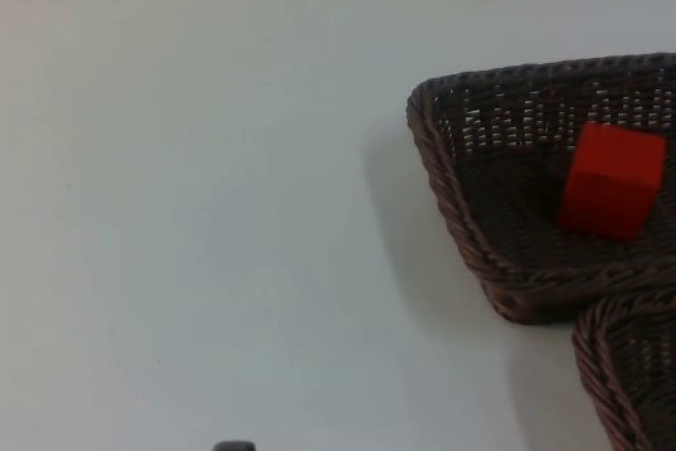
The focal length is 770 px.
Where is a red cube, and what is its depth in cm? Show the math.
Position in the image: (612, 178)
Edge pixels: (601, 236), (625, 129)
Size in the image = sqrt((625 - 601)^2 + (236 - 129)^2) = 110 px
True size: about 6.7 cm
Depth = focal length * true size / size in the image = 770 * 6.7 / 110 = 46.9 cm
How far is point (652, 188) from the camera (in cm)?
45.6
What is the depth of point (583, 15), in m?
0.693
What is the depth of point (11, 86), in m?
0.639
